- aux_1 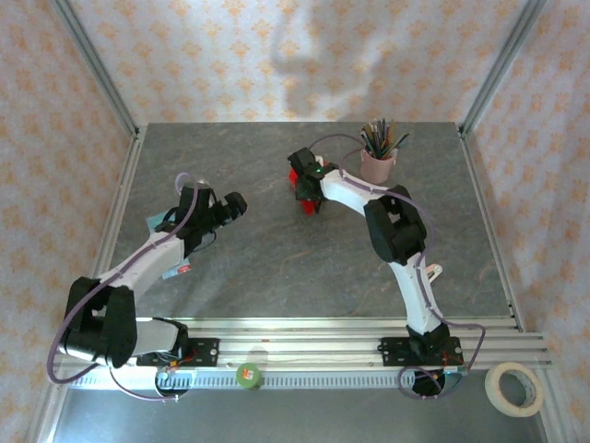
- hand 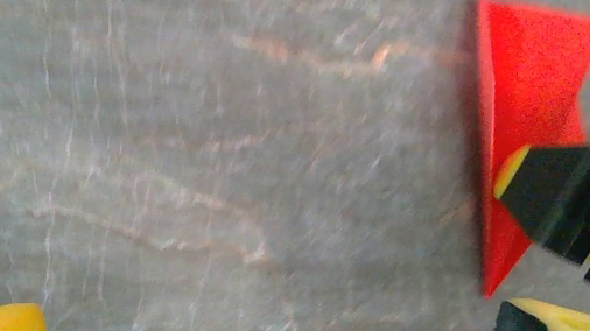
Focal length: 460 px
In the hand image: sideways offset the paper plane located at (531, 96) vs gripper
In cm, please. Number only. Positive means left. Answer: -17.4
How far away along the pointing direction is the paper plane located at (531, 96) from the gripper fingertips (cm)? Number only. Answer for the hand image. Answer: 22.3
